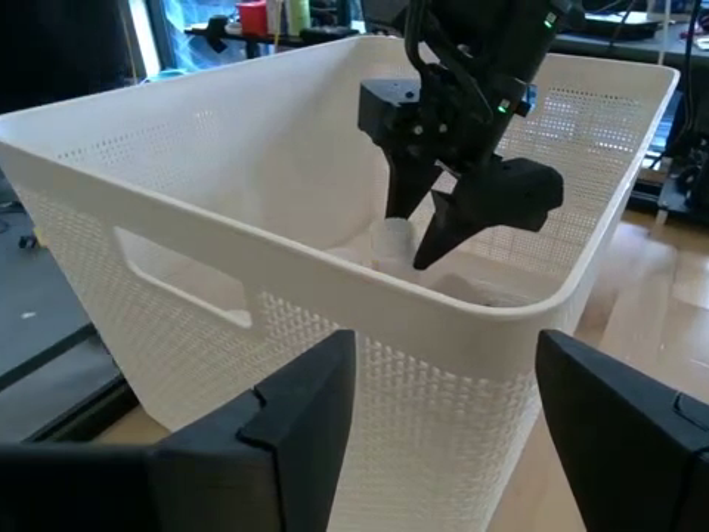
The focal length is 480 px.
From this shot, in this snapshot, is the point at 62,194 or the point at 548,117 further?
the point at 548,117

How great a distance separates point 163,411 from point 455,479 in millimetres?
217

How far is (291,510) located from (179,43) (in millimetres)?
4700

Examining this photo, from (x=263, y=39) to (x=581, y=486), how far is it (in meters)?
2.444

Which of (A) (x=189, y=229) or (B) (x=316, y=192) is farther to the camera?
(B) (x=316, y=192)

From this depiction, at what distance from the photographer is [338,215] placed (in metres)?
0.515

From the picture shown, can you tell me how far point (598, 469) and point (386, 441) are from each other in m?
0.107

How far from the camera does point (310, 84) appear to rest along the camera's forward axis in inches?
16.99

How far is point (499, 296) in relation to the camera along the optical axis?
0.451m

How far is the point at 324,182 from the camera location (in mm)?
481

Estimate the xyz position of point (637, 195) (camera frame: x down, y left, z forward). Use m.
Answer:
(-0.094, -0.379, 0.612)

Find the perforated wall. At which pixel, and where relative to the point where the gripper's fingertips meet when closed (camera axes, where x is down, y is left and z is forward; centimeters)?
(399, 368), offset (1.1, 0.4, 3.4)

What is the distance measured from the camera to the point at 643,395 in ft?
0.224

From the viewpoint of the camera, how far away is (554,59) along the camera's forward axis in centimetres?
39.2

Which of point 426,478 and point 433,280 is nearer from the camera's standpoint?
point 426,478

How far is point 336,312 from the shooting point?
0.145m

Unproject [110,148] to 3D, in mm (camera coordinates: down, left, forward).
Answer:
(-72, 149, 303)

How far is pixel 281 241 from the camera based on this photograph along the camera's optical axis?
141 mm
